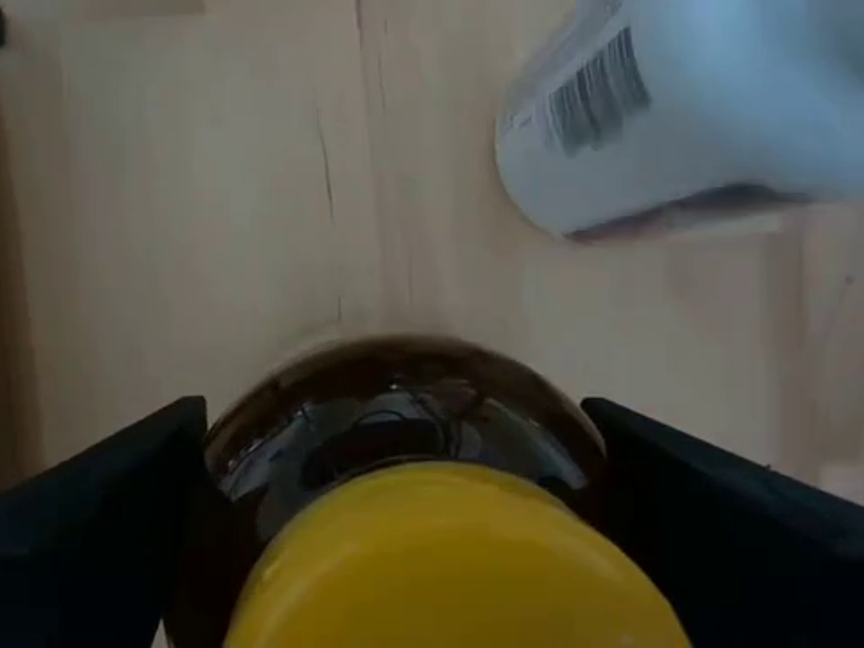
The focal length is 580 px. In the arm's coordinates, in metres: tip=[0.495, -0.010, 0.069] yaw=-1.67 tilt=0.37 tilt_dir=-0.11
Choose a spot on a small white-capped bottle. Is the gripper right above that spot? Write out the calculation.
Small white-capped bottle: pixel (692, 101)
Going straight down, the gripper lands at: (403, 430)
Offset right in the picture ≈ 0.048 m
Offset up in the picture ≈ 0.057 m
Picture right, in the arm's axes = (cos(yaw), sin(yaw)) = (cos(-1.67), sin(-1.67)) = (-0.099, -0.995)
Picture up, in the arm's axes = (-sin(yaw), cos(yaw)) = (0.995, -0.099)
Move = offset right × picture right + offset up × picture up = 0.048 × (-0.099, -0.995) + 0.057 × (0.995, -0.099) = (0.052, -0.053) m
Goal = tip + move = (0.495, -0.010) + (0.052, -0.053) = (0.547, -0.063) m
Distance to move = √(0.052² + (-0.053)²) = 0.074 m
Lined up (within 0.02 m)? 0.074 ≥ 0.02, so no
